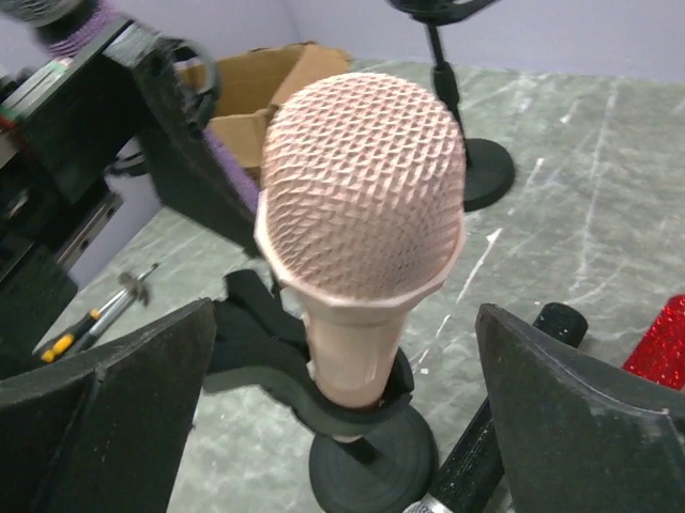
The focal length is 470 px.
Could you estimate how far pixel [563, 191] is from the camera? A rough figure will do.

about 0.49m

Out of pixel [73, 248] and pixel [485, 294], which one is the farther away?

pixel [485, 294]

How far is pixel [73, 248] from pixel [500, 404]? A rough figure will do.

about 0.20m

